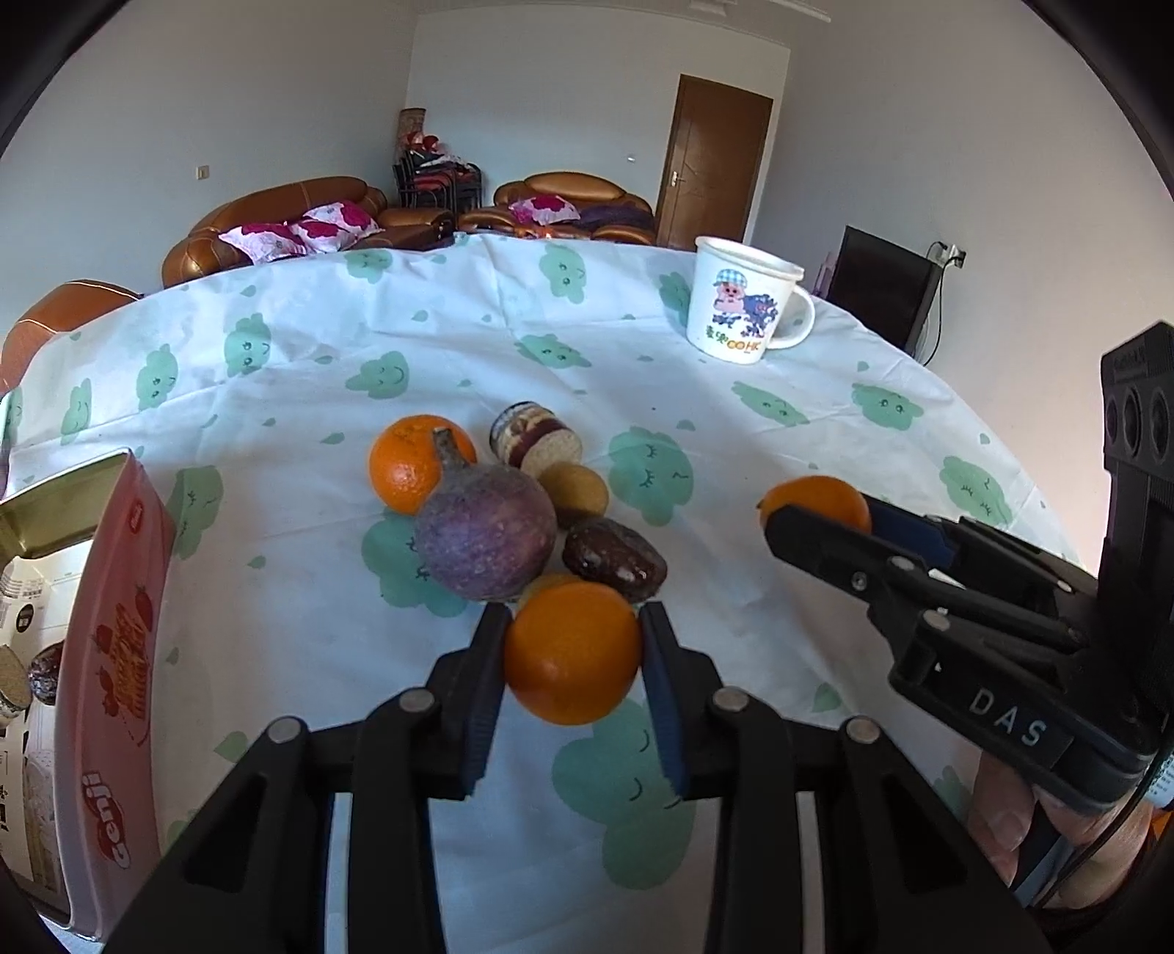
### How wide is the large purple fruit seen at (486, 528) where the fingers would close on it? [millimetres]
It measures about 44 mm.

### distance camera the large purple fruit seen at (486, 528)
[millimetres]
Roughly 135 mm.

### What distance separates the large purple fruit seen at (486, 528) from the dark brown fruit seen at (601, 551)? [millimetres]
That's roughly 40 mm.

